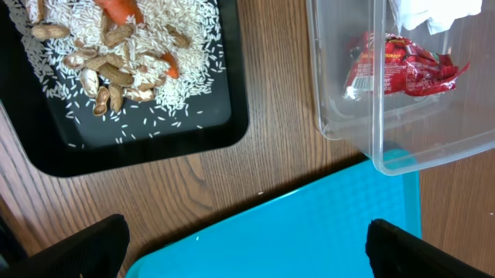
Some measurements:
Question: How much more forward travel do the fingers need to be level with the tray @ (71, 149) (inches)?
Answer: 5.7

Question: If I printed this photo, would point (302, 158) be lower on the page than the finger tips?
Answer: no

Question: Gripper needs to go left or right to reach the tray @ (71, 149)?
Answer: left

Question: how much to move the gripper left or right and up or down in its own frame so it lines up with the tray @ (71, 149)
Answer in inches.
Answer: left 6.8, then down 1.7

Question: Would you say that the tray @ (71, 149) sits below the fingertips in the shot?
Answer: no

